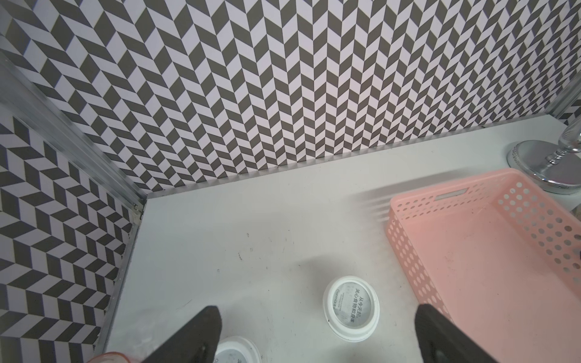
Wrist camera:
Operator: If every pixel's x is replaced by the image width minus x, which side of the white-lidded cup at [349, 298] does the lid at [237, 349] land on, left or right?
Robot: right
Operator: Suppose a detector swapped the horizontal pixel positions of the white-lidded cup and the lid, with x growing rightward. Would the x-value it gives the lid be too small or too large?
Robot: too large
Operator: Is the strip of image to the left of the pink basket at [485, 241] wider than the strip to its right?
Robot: yes
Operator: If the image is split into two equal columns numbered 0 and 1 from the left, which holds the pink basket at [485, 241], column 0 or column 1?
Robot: column 1
